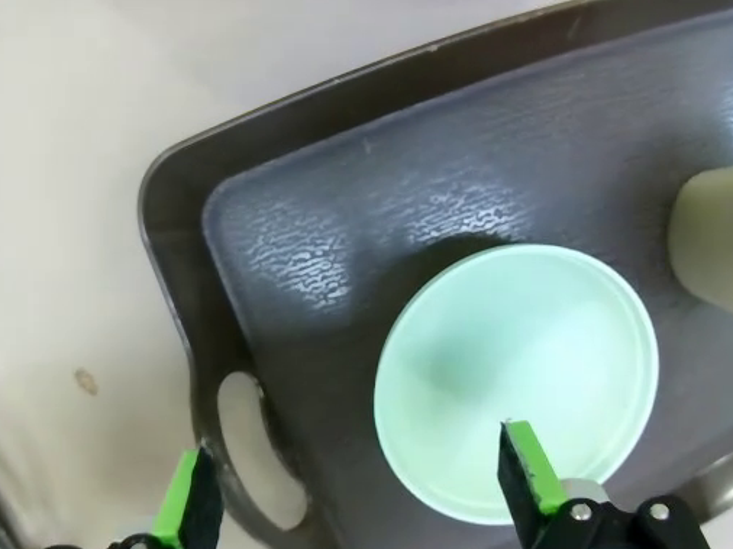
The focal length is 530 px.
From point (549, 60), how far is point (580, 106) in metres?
0.03

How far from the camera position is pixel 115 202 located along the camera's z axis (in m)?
0.21

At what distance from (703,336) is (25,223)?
0.37 m

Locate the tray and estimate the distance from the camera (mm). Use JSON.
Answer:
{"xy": [302, 231], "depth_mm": 222}

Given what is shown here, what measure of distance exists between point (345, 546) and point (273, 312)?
13.2cm

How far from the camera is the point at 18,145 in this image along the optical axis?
7.94 inches

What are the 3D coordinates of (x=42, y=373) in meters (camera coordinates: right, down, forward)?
(-0.155, 0.049, 0.217)

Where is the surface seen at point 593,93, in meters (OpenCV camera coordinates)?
(0.115, -0.088, 0.236)

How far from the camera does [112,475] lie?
9.04 inches

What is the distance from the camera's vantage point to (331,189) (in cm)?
22.2

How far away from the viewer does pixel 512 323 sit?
0.21 metres

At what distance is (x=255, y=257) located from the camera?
0.22 meters

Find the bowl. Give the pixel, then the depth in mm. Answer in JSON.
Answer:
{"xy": [516, 377], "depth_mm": 217}

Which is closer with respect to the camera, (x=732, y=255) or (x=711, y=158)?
(x=732, y=255)

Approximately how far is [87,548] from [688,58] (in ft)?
1.41

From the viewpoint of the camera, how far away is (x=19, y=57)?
196 mm

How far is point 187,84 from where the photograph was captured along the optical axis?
21.1 cm

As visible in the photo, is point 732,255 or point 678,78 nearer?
point 732,255
